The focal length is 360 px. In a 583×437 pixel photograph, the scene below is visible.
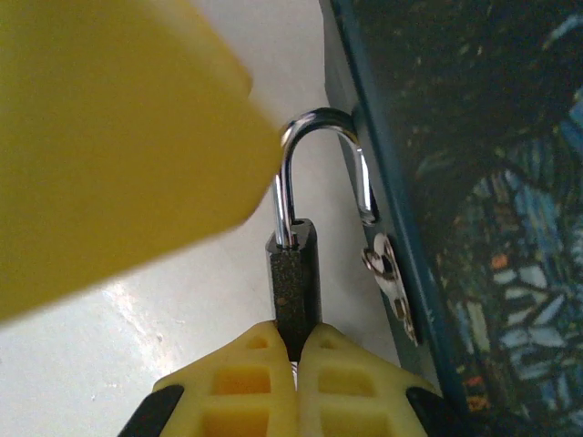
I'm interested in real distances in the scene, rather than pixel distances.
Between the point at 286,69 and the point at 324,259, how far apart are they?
0.259ft

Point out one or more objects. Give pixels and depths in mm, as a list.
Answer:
- silvery shackle [314,123]: 79 mm
- padlock [293,281]: 87 mm

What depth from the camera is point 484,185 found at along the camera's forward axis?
0.062 m

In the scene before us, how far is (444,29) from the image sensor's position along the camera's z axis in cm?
6.6

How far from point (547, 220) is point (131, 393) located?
151 mm

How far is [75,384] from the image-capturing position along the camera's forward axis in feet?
0.474

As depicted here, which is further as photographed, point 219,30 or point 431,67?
point 219,30

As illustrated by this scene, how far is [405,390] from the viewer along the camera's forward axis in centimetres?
6.2

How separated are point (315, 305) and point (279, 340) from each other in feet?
0.048

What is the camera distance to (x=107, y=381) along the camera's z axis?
14.3cm

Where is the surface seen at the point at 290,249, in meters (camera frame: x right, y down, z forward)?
(0.000, 0.008, 0.086)

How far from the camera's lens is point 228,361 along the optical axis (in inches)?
2.86

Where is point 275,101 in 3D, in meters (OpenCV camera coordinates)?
(-0.006, -0.048, 0.146)

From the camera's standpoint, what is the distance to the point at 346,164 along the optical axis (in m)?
0.140

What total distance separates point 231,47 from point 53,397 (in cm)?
16.3

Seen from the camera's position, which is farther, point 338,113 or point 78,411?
point 78,411

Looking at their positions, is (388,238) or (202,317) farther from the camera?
(202,317)

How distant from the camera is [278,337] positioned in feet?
0.276
